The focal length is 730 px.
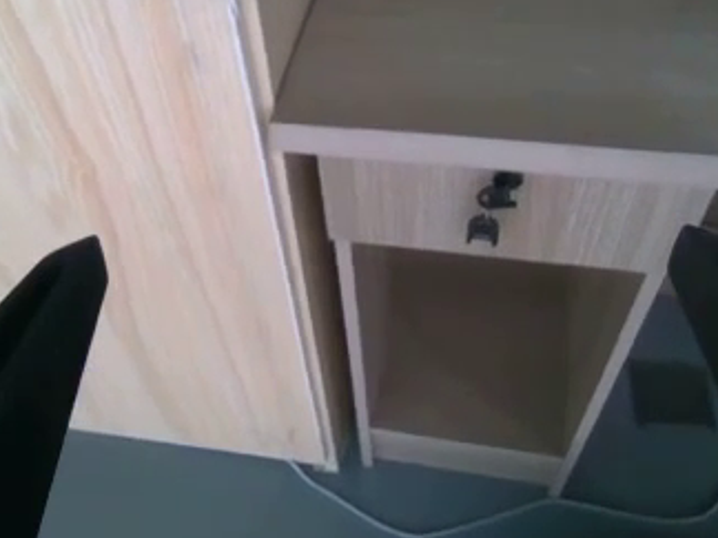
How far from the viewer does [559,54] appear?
19.44 inches

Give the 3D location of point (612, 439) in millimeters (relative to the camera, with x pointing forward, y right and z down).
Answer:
(957, 321, 219)

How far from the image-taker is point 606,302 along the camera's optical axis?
0.704 metres

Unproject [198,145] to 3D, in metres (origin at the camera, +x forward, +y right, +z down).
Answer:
(0.484, -0.108, -0.082)

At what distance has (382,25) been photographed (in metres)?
0.519

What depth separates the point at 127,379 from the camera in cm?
77.1

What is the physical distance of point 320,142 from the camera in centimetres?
46.8

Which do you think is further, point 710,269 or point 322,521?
point 322,521

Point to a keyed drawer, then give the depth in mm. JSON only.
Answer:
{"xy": [490, 211], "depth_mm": 506}

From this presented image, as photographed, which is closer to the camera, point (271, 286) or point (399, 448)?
point (271, 286)

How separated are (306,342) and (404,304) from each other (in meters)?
0.315

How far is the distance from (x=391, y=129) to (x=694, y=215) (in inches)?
8.09

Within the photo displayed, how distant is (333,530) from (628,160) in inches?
24.52

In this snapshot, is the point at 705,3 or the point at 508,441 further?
the point at 508,441

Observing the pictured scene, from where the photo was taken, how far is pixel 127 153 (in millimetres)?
501

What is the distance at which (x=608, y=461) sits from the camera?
941mm

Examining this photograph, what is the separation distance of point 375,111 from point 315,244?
171 millimetres

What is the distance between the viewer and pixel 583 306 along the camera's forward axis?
83.0 centimetres
